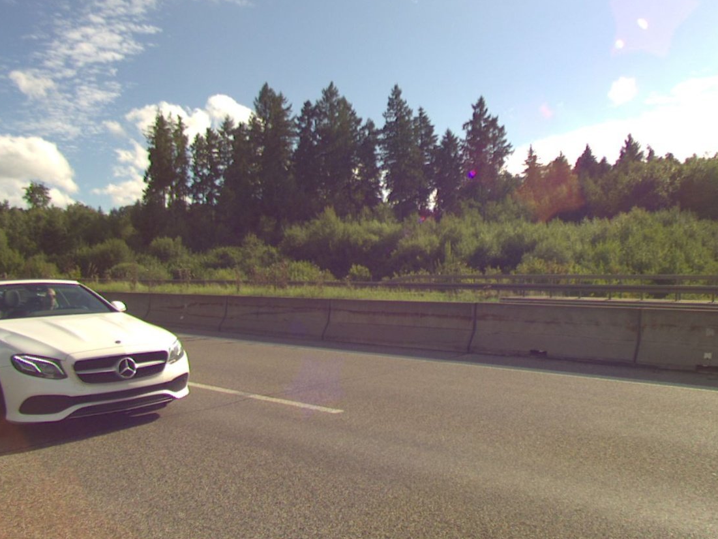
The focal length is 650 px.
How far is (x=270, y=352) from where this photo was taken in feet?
40.3

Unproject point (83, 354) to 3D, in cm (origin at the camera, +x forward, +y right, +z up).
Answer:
(746, -315, -93)

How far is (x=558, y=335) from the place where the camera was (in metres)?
10.2

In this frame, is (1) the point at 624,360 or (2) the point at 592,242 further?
(2) the point at 592,242

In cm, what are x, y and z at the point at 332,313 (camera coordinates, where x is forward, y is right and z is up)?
(1348, -53, -88)

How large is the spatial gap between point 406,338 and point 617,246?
5824 cm

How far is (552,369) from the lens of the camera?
9.77 meters

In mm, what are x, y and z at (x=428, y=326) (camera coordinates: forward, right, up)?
(11883, 1274, -1009)

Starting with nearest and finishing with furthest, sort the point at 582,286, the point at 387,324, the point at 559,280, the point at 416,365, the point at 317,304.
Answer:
the point at 416,365 < the point at 387,324 < the point at 317,304 < the point at 559,280 < the point at 582,286

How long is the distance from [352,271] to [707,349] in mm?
66492

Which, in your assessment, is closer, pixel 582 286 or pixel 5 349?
pixel 5 349

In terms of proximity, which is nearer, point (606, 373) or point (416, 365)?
point (606, 373)

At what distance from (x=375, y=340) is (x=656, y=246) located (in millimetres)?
64447

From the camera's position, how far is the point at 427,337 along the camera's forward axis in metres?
11.8

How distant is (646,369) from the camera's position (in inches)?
362

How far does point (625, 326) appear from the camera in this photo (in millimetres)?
9571

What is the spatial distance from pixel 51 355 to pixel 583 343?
739cm

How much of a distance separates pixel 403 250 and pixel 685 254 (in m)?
29.6

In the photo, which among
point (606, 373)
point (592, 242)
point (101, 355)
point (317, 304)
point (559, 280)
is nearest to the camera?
point (101, 355)

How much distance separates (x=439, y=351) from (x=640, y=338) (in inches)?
132

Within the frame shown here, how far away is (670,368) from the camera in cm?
901

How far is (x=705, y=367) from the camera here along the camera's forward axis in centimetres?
880

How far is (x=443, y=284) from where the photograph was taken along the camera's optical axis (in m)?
37.4
